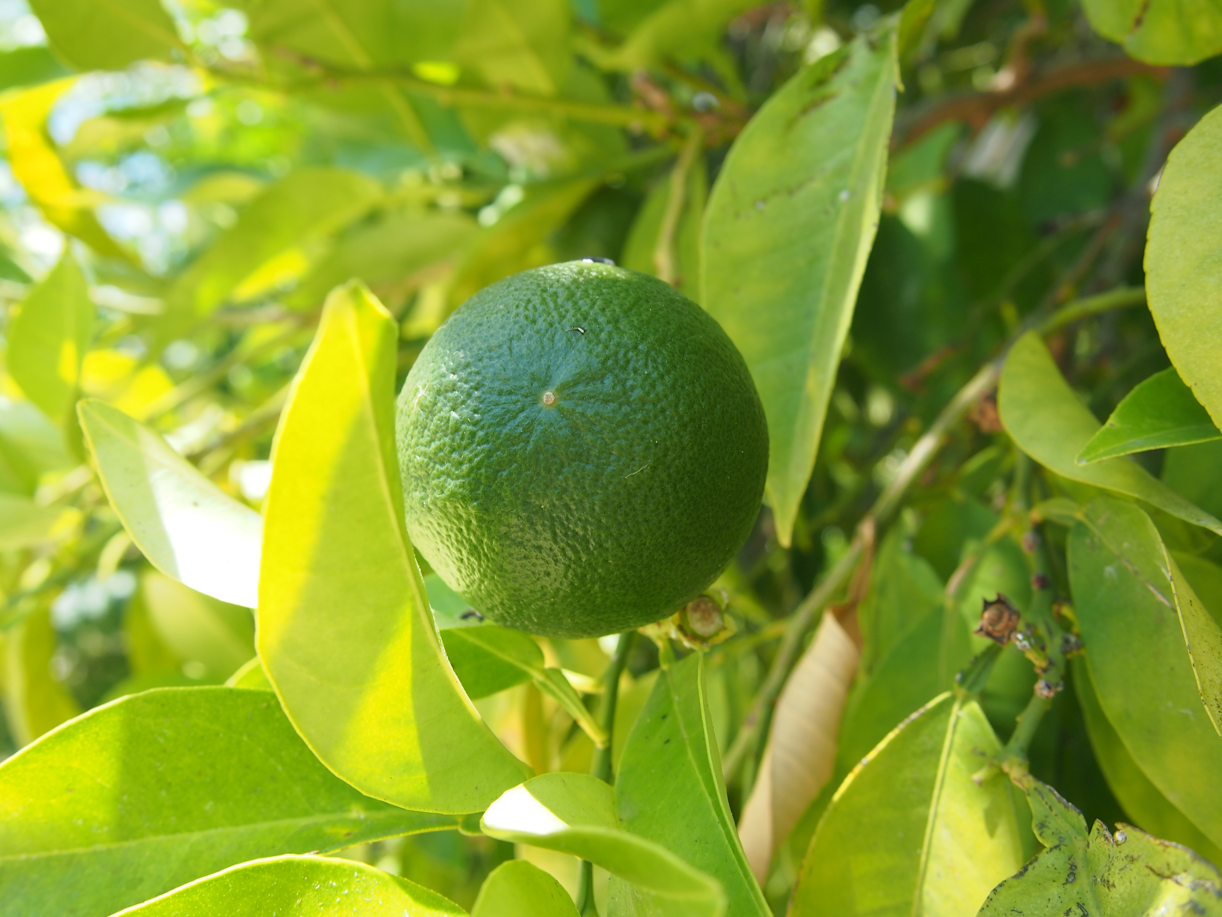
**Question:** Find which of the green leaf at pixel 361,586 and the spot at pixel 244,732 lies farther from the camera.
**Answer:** The spot at pixel 244,732

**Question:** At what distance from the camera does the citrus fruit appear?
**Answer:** 0.201 m

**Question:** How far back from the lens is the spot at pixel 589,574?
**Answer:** 0.203 m

